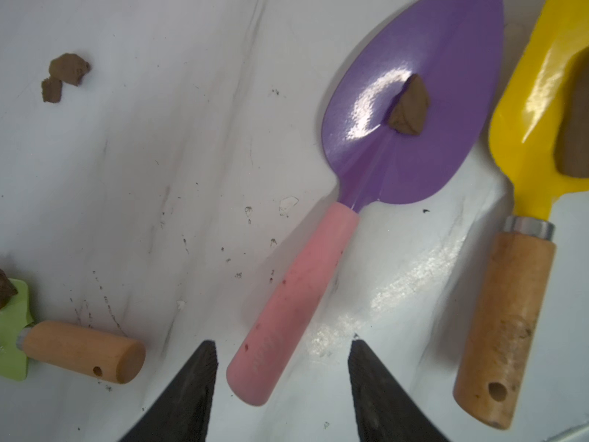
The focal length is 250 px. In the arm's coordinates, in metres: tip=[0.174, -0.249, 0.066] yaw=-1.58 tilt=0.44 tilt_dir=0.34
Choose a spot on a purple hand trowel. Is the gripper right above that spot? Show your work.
Purple hand trowel: at (443, 40)
Going straight down, the gripper lands at: (293, 321)
Gap right in the image ≈ 0.070 m
Gap up in the image ≈ 0.126 m
Image right, in the arm's axes = (cos(yaw), sin(yaw)) = (cos(-1.58), sin(-1.58)) = (-0.009, -1.000)
Image up, in the arm's axes = (-sin(yaw), cos(yaw)) = (1.000, -0.009)
Move = gap right × image right + gap up × image up = 0.070 × (-0.009, -1.000) + 0.126 × (1.000, -0.009) = (0.125, -0.071) m
New position = tip + move = (0.174, -0.249) + (0.125, -0.071) = (0.299, -0.320) m
Length of the move = √(0.125² + (-0.071)²) = 0.144 m
Lined up (within 0.02 m)? 0.144 ≥ 0.02, so no
